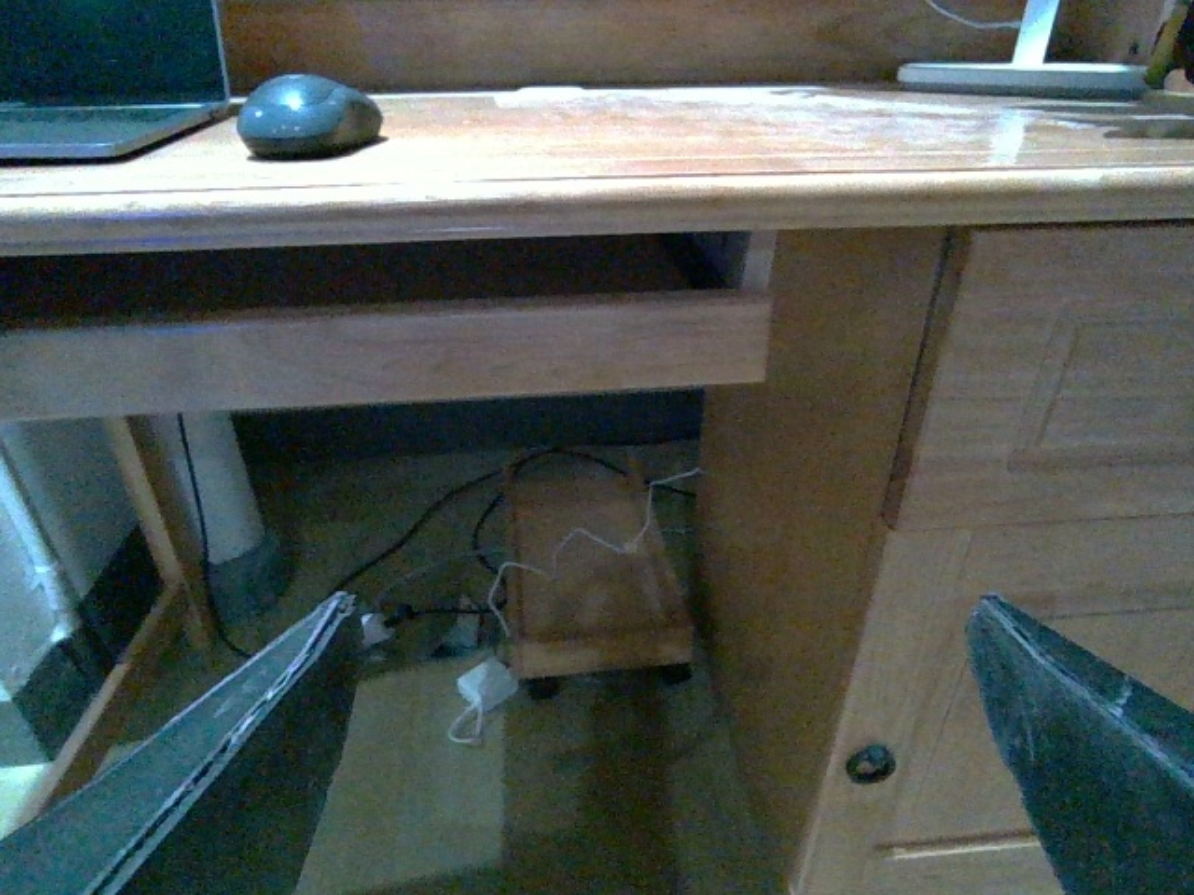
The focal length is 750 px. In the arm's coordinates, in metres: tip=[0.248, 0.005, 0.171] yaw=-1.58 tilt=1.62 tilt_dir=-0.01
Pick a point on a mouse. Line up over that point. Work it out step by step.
Mouse: pixel (301, 116)
Going straight down, the gripper lands at: (655, 623)
Gap right in the picture ~ -0.161 m
Gap up in the picture ~ 0.337 m
Picture right, in the arm's axes = (cos(yaw), sin(yaw)) = (cos(-1.58), sin(-1.58)) = (-0.009, -1.000)
Picture up, in the arm's axes = (-sin(yaw), cos(yaw)) = (1.000, -0.009)
Move = gap right * picture right + gap up * picture up = -0.161 * (-0.009, -1.000) + 0.337 * (1.000, -0.009) = (0.338, 0.158) m
Target = tip + move = (0.248, 0.005) + (0.338, 0.158) = (0.586, 0.163) m
Distance to move = sqrt(0.338**2 + 0.158**2) = 0.373 m
Lined up before the move (within 0.02 m)? 0.373 >= 0.02, so no
